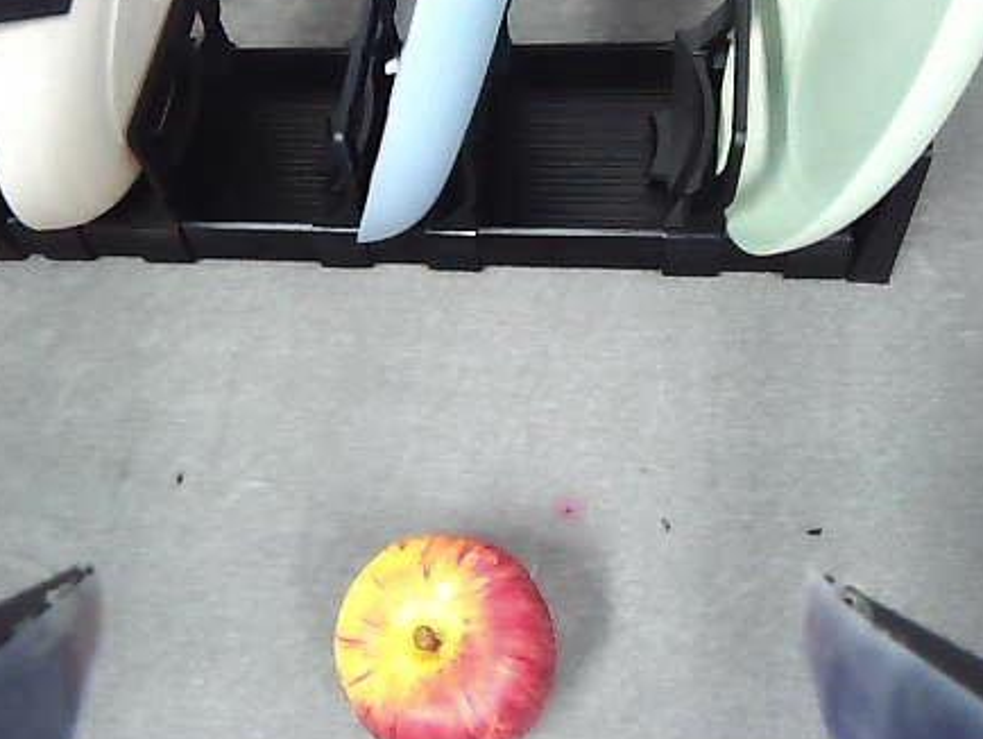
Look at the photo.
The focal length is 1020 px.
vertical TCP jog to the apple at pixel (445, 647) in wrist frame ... Down by 112 mm.
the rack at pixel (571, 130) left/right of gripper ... Right.
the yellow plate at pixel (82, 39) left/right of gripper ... Left.
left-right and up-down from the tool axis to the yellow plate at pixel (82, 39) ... Left by 128 mm, then up by 60 mm.
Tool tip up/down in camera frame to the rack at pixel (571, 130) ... Up.
